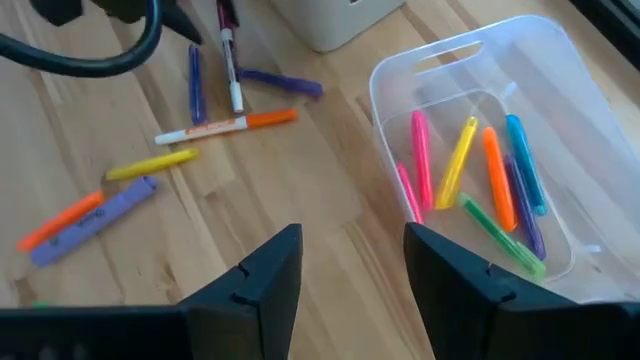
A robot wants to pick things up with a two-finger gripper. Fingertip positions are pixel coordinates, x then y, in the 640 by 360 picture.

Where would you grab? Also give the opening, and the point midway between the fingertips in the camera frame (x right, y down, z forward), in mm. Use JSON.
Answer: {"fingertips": [[476, 189], [545, 175]], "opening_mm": 60, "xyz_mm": [157, 1, 273]}

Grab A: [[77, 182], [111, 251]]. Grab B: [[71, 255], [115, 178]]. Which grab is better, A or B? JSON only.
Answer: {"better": "A", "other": "slips"}

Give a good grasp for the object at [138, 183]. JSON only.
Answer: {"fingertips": [[83, 190], [106, 241]]}

